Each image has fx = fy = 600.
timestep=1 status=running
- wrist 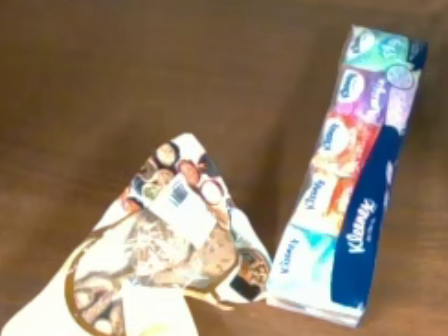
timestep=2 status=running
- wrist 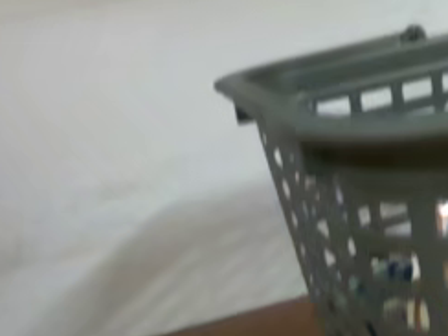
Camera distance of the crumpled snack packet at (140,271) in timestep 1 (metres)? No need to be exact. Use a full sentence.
Along the camera's viewing axis, the crumpled snack packet at (140,271) in timestep 1 is 0.45 m out.
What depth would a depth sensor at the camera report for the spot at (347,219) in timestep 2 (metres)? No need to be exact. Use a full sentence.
Measured from the camera, the spot at (347,219) in timestep 2 is 0.24 m away.
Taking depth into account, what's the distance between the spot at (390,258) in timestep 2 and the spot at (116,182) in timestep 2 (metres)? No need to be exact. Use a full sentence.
The vector from the spot at (390,258) in timestep 2 to the spot at (116,182) in timestep 2 has a length of 0.41 m.
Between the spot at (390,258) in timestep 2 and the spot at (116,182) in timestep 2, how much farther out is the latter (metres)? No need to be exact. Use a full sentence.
The depth offset of the spot at (116,182) in timestep 2 relative to the spot at (390,258) in timestep 2 is 0.37 m.
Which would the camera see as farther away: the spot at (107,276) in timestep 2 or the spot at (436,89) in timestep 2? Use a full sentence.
Between the spot at (436,89) in timestep 2 and the spot at (107,276) in timestep 2, the one that lies farther from the camera is the spot at (107,276) in timestep 2.
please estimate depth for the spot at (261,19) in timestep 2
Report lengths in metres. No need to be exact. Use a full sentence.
The estimated depth of the spot at (261,19) in timestep 2 from the camera is 0.60 m.
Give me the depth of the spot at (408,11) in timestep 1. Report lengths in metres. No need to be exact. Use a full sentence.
The distance from the camera to the spot at (408,11) in timestep 1 comes out to 0.62 m.
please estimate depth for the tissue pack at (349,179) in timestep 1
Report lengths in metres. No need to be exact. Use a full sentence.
The tissue pack at (349,179) in timestep 1 has a depth from the camera of 0.46 m.
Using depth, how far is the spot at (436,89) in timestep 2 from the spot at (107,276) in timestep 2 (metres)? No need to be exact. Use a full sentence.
The distance from the spot at (436,89) in timestep 2 to the spot at (107,276) in timestep 2 is 0.39 m.
